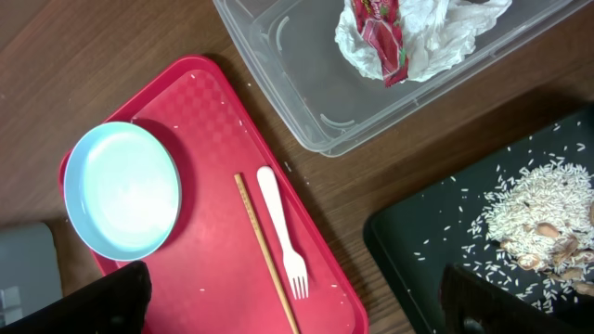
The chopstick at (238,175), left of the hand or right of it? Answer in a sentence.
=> Measured against the claw, the chopstick at (238,175) lies left.
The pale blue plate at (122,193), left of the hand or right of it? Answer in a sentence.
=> Measured against the claw, the pale blue plate at (122,193) lies left.
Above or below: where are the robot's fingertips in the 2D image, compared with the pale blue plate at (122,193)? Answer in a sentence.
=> In the 2D image, the robot's fingertips are below the pale blue plate at (122,193).
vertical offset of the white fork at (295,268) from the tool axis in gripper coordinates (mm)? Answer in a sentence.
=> The up/down offset of the white fork at (295,268) from the tool axis, in the gripper frame, is 188 millimeters down.
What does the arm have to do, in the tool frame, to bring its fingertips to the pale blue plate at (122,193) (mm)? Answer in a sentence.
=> In the tool frame, the offset from the fingertips to the pale blue plate at (122,193) is 240 millimeters to the left, 136 millimeters down and 289 millimeters forward.
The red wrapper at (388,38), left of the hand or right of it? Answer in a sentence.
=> Measured against the claw, the red wrapper at (388,38) lies right.
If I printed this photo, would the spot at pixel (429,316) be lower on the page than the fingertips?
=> Yes.
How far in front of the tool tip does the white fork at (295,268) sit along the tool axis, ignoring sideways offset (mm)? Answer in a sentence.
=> Along the tool axis, the white fork at (295,268) sits beyond the tool tip by 202 millimeters.
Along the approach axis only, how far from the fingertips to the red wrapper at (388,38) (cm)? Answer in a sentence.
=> The approach-axis offset between the TCP and the red wrapper at (388,38) is 24.2 centimeters.
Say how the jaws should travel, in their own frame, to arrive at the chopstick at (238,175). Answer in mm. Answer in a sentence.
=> The hand-frame displacement from the fingertips to the chopstick at (238,175) is 71 millimeters to the left, 94 millimeters down and 261 millimeters forward.
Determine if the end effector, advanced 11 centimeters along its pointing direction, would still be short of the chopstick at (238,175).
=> yes
